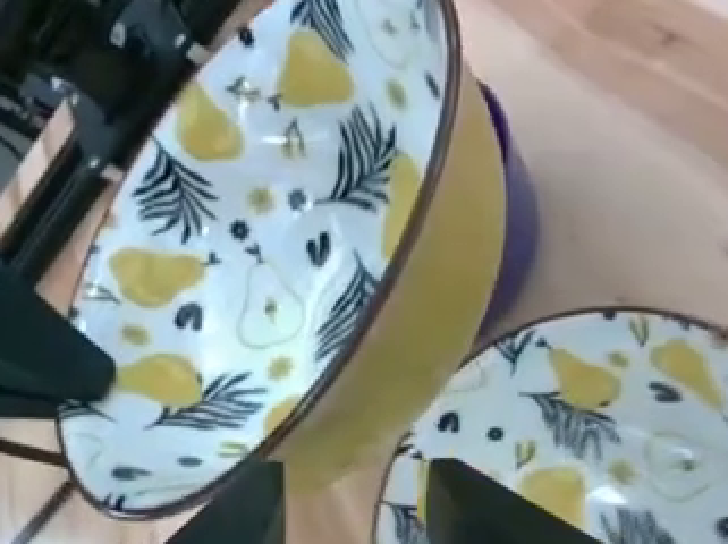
depth of the patterned bowl located at (261, 270) Answer: The camera's distance to the patterned bowl located at (261, 270) comes out to 18.8 cm.
Which way is the patterned bowl located at (261, 270) from the fingertips, left or right, and how far? Answer: Lining my fingers up with the patterned bowl located at (261, 270) takes a sideways move of 1.9 cm left.
